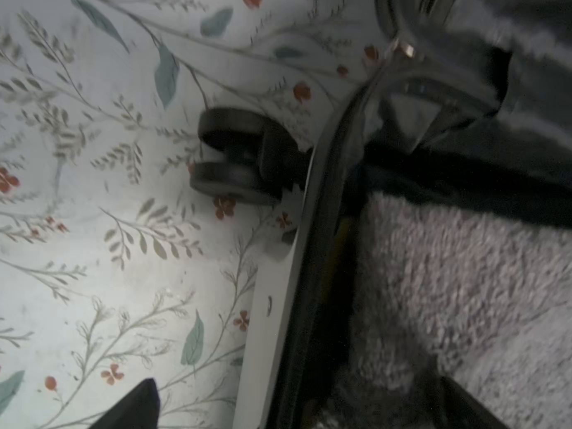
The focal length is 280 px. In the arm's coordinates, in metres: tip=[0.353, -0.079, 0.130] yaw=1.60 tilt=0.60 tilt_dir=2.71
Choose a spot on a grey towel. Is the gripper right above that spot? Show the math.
Grey towel: pixel (549, 315)
Going straight down, the gripper lands at: (292, 394)
Gap right in the picture ≈ 0.109 m
Gap up in the picture ≈ 0.020 m
Picture right, in the arm's axes = (cos(yaw), sin(yaw)) = (cos(1.60), sin(1.60)) = (-0.029, 1.000)
Picture up, in the arm's axes = (-sin(yaw), cos(yaw)) = (-1.000, -0.029)
Move = gap right × picture right + gap up × picture up = 0.109 × (-0.029, 1.000) + 0.020 × (-1.000, -0.029) = (-0.023, 0.108) m
Target = tip + move = (0.353, -0.079) + (-0.023, 0.108) = (0.330, 0.029) m
Length of the move = √((-0.023)² + 0.108²) = 0.110 m
Lined up (within 0.02 m)? 0.110 ≥ 0.02, so no
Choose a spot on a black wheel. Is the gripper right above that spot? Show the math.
Black wheel: pixel (227, 179)
Going straight down, the gripper lands at: (292, 394)
Gap right in the picture ≈ -0.018 m
Gap up in the picture ≈ 0.083 m
Picture right, in the arm's axes = (cos(yaw), sin(yaw)) = (cos(1.60), sin(1.60)) = (-0.029, 1.000)
Picture up, in the arm's axes = (-sin(yaw), cos(yaw)) = (-1.000, -0.029)
Move = gap right × picture right + gap up × picture up = -0.018 × (-0.029, 1.000) + 0.083 × (-1.000, -0.029) = (-0.082, -0.020) m
Target = tip + move = (0.353, -0.079) + (-0.082, -0.020) = (0.271, -0.099) m
Length of the move = √((-0.082)² + (-0.020)²) = 0.084 m
Lined up (within 0.02 m)? 0.084 ≥ 0.02, so no
